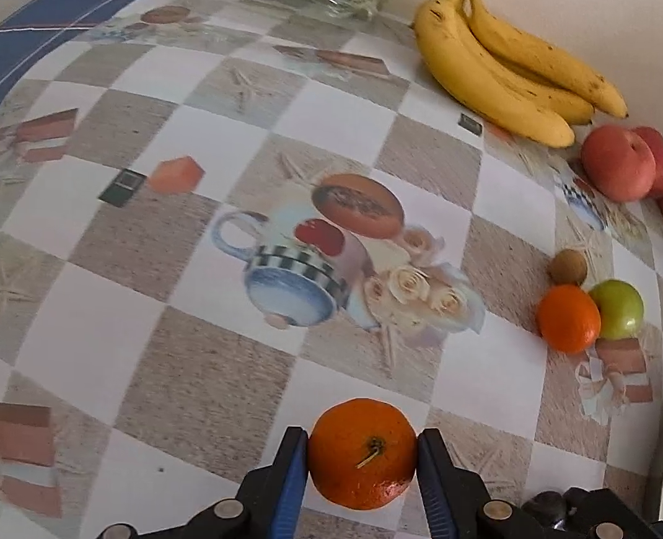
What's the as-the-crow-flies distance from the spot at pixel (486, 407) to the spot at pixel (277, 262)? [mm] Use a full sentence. The segment joining the spot at pixel (486, 407) and the spot at pixel (277, 262) has a length of 126 mm.
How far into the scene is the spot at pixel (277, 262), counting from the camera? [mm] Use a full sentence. Relative to the camera, the spot at pixel (277, 262) sits at a depth of 183 mm.
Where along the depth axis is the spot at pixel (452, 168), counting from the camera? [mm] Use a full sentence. The range from the camera to the spot at pixel (452, 168) is 236 mm.
